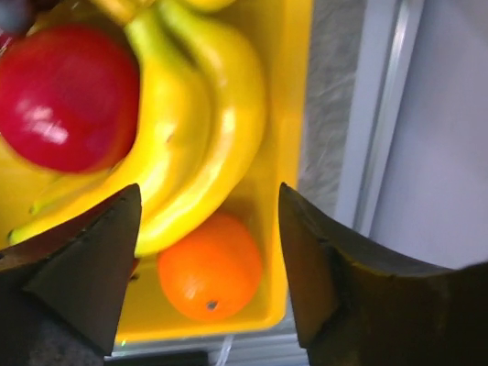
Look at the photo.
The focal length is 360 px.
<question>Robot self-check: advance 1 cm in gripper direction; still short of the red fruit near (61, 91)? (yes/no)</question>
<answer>yes</answer>
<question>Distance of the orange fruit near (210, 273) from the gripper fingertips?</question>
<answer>The gap is 10.8 cm.</answer>
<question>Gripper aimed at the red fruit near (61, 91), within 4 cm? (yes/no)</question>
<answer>no</answer>
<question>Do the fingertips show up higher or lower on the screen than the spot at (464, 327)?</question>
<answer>In the shot, the fingertips appear higher than the spot at (464, 327).</answer>
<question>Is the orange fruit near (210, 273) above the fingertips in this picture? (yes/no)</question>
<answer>No.</answer>
